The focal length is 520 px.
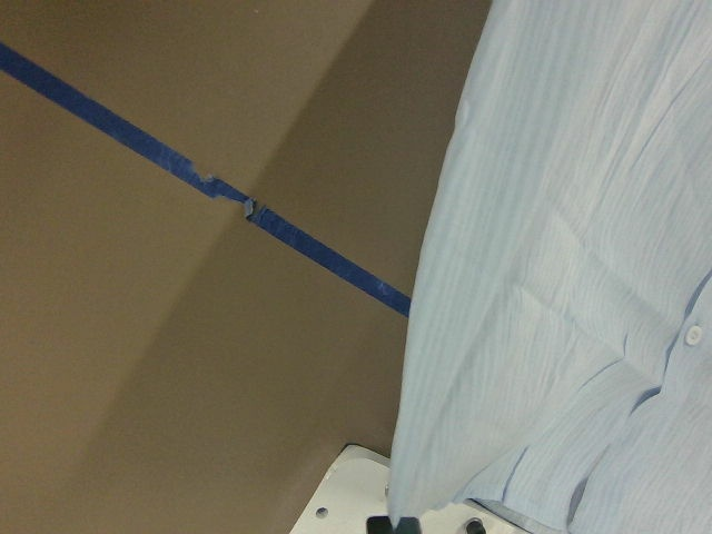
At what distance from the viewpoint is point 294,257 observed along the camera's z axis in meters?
0.27

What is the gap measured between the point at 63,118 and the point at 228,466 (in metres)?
0.19

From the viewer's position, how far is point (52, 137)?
231mm

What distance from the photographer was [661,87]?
271mm

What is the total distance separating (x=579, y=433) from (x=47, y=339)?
0.961ft

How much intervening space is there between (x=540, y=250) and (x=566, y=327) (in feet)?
0.16

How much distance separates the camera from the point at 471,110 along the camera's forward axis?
0.23 meters

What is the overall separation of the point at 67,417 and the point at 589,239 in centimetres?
28.4

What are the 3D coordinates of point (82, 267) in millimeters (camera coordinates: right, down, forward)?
(-130, -1, 245)

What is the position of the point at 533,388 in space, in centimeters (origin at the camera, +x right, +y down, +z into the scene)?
(9.5, 6.4, 27.8)

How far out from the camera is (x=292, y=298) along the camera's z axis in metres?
0.27

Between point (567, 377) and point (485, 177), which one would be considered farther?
point (567, 377)

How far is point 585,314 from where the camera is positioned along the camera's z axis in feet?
0.92

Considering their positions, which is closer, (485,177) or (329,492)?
(485,177)

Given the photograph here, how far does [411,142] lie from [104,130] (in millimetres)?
146

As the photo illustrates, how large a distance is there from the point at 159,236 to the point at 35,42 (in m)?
0.10

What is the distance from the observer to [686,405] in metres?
0.32

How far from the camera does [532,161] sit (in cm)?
25.0

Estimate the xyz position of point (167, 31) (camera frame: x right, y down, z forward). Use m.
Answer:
(-0.085, -0.107, 0.232)

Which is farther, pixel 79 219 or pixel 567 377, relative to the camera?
pixel 567 377

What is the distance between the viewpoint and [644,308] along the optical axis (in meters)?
0.30
